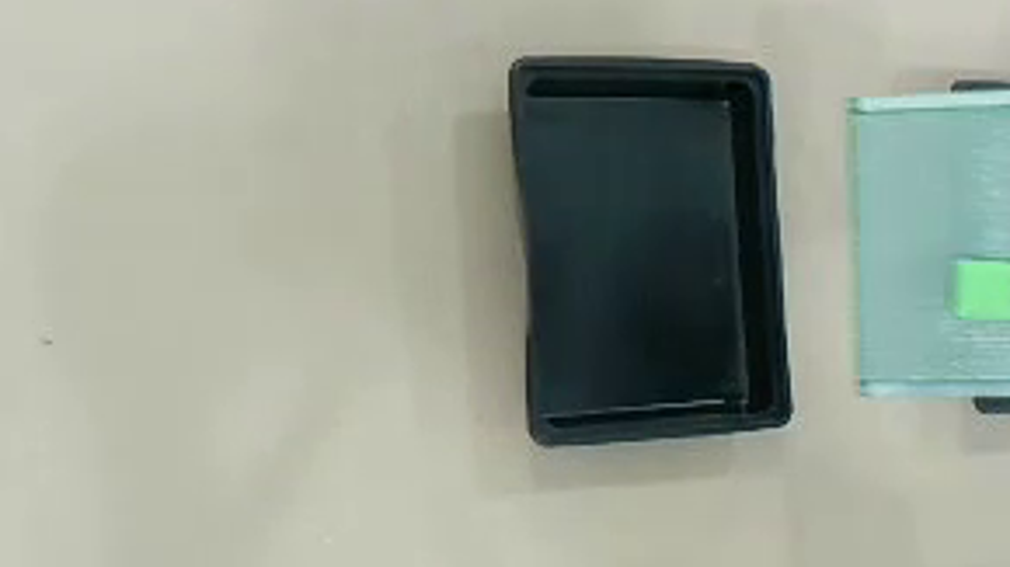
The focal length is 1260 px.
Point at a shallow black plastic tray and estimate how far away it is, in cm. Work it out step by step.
Location: (642, 158)
Opposite edges: (526, 253), (779, 238)
Apparent size = √((779 - 526)² + (253 - 238)²) = 253 px
Physical size ≈ 13.1 cm
Depth = focal length × physical size / apparent size = 1260 × 13.1 / 253 = 65.2 cm
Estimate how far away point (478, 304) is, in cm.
61.5
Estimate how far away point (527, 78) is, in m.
0.593
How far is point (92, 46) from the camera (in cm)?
55.0
